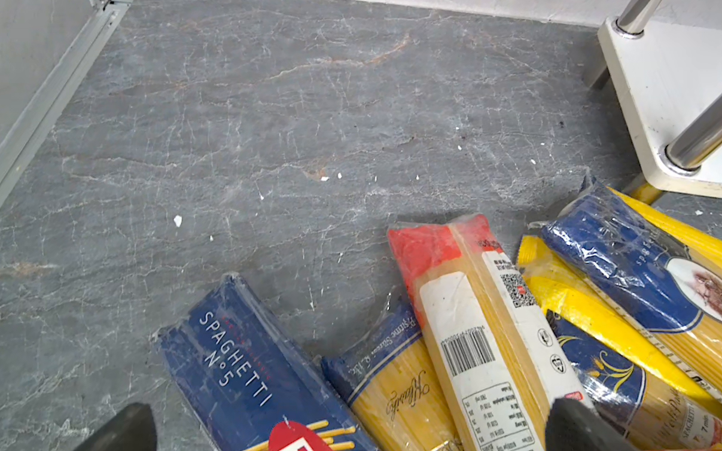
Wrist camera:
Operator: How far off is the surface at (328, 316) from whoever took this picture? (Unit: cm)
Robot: 30.8 cm
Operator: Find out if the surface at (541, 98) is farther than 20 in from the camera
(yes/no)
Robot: no
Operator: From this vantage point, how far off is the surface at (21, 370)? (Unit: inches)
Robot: 10.8 in
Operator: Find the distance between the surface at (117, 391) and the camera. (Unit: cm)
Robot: 27.3 cm
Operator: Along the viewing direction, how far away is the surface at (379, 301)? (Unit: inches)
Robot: 12.5 in
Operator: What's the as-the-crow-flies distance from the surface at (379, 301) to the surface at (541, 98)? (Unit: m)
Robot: 0.285 m
